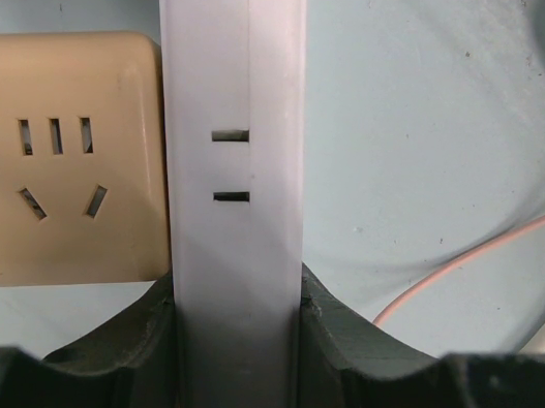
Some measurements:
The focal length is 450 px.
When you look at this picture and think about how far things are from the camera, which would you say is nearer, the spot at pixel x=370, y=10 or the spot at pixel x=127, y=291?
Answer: the spot at pixel x=370, y=10
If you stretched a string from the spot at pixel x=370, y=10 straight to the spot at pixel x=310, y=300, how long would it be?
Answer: 10.9 cm
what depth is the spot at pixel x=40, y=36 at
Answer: 9.0 cm
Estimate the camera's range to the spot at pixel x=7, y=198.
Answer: 9.3 cm
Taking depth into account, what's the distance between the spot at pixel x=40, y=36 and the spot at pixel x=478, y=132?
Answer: 14.4 cm
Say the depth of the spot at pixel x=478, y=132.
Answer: 16.5 cm
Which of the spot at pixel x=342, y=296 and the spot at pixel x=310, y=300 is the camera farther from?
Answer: the spot at pixel x=342, y=296
